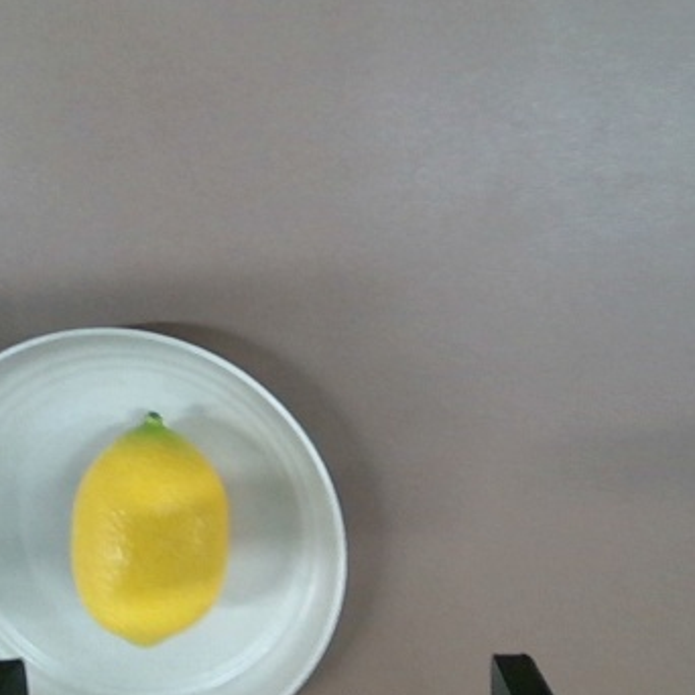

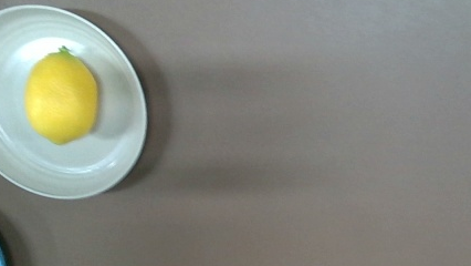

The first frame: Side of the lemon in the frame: left.
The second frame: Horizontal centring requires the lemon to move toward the right.
